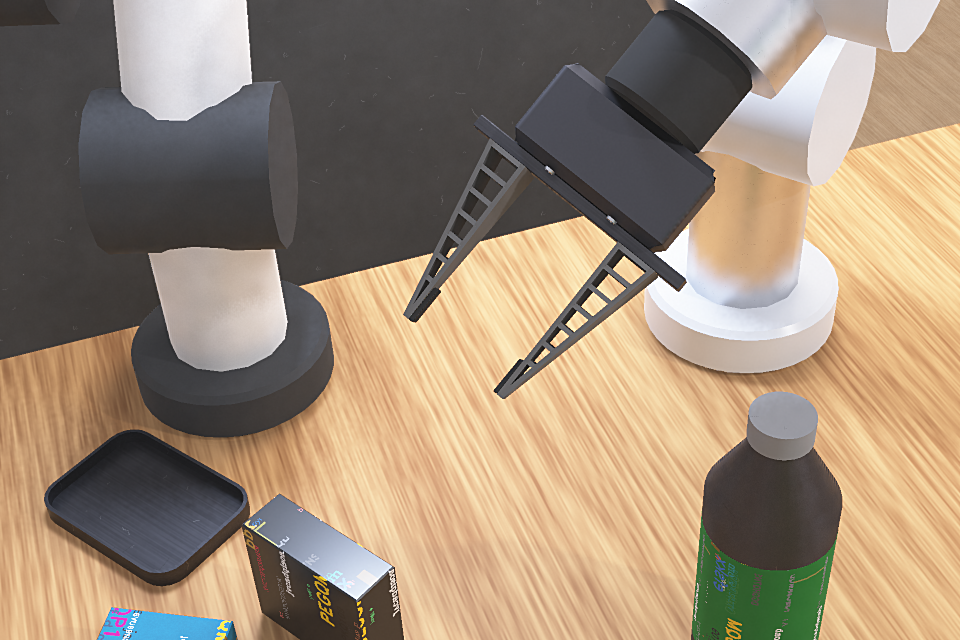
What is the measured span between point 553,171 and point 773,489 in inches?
6.75

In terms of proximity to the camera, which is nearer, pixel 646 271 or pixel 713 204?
pixel 646 271

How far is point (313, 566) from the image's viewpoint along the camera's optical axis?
676 millimetres

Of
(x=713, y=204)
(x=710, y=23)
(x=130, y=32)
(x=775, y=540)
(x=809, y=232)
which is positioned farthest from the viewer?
(x=809, y=232)

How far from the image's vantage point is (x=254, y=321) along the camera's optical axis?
32.74 inches

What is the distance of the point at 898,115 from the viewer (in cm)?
280.8

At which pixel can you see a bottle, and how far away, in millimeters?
[767, 530], 615 millimeters

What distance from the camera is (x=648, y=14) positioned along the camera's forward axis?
1356 mm

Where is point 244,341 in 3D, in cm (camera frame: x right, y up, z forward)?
(-14.2, -1.3, 83.4)

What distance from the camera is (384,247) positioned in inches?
55.97

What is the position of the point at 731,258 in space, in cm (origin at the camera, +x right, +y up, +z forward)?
(15.4, 3.8, 84.5)

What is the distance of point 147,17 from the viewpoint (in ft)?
2.428

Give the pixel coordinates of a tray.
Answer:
(148, 506)

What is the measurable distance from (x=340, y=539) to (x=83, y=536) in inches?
7.26

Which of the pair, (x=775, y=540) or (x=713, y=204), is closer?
(x=775, y=540)

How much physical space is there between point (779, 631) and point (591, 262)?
36.9 centimetres

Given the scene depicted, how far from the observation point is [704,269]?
864 millimetres

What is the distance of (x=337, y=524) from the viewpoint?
79.2 centimetres

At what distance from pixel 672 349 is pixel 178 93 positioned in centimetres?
34.7
